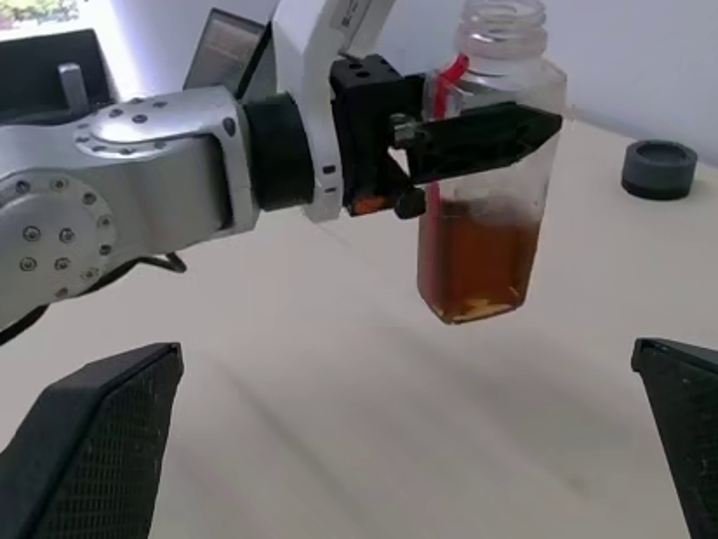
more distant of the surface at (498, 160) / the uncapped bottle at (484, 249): The uncapped bottle at (484, 249)
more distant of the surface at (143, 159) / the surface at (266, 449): The surface at (266, 449)
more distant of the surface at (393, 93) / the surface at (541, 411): The surface at (541, 411)
